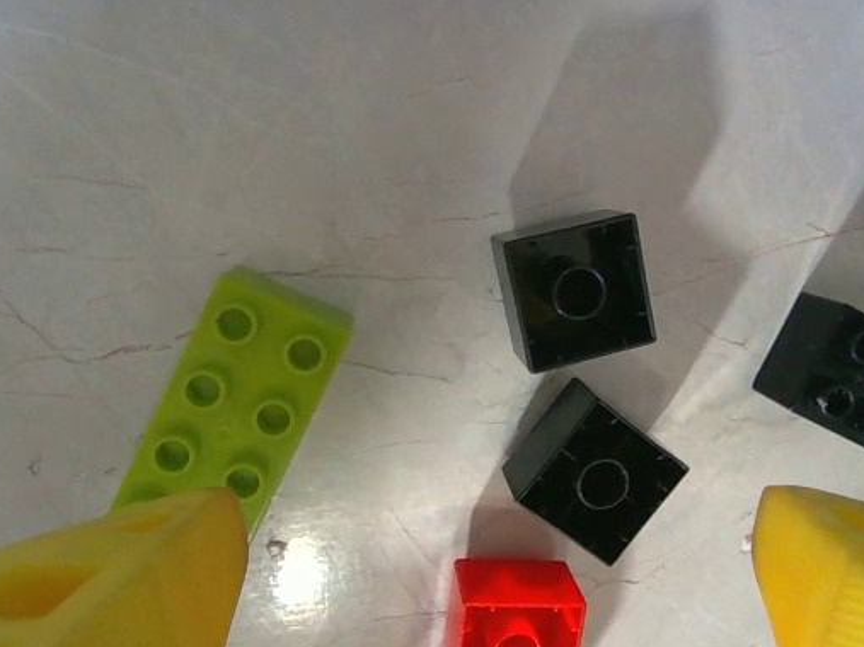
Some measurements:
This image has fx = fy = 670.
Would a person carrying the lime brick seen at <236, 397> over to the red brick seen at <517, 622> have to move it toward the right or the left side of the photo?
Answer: right
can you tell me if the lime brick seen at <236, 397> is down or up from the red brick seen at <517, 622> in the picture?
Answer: up
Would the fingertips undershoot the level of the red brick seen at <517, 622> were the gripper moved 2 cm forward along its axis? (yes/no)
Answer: Yes
